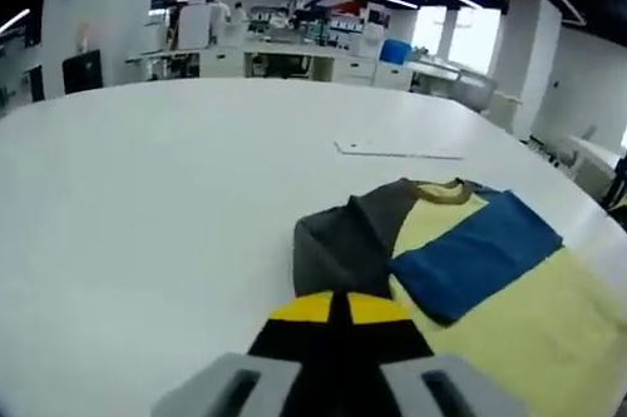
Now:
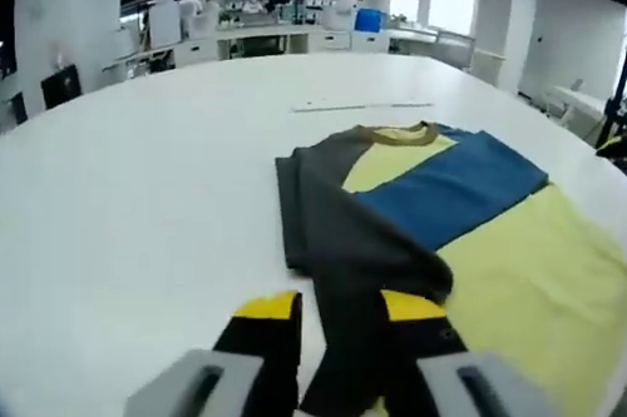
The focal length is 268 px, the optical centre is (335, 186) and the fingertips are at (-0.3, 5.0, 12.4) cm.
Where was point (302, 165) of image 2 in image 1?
[359, 217]
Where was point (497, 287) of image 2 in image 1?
[515, 337]
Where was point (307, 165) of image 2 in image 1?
[363, 217]
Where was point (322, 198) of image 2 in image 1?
[376, 252]
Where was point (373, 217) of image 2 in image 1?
[417, 274]
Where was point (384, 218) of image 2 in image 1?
[428, 276]
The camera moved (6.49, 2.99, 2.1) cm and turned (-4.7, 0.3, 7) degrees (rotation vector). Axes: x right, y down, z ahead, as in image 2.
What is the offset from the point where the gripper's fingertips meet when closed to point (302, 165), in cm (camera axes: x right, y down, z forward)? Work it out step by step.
Match in image 1: (359, 217)
Lens distortion: small
Corrected for the turn = (359, 217) rotated by (4.7, -0.3, -7) degrees = (360, 192)
Disparity in x = 360 - 302 = 58 px
Pixels from centre = 360 - 335 = 25 px
Depth = (focal length × move right - pixels from centre × move ahead) / disparity = (268 × 6.49 - 25 × 2.1) / 58 = (1739.32 - 52.5) / 58 = 1686.82 / 58 = 29.1 cm
Right of the camera = (x - centre x) × depth / focal length = (302 - 335) × 29.1 / 268 = -3.6 cm
Down from the camera = (y - centre y) × depth / focal length = (165 - 186) × 29.1 / 268 = -2.3 cm
Offset = (right, down, depth) - fingertips = (-3.6, -2.3, 29.1) - (-0.3, 5.0, 12.4) = (-3.3, -7.3, 16.7) cm
Would the fingertips close on that exact spot? no
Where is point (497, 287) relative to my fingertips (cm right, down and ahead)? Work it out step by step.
Match in image 1: (515, 337)
Lens distortion: too large to triangulate
Depth ≈ 17.9 cm
Right of the camera ≈ 13.3 cm
Down from the camera ≈ 8.3 cm
Offset = (right, down, depth) - fingertips = (13.3, 8.3, 17.9) - (-0.3, 5.0, 12.4) = (13.6, 3.3, 5.5) cm
Would the fingertips close on that exact spot? no
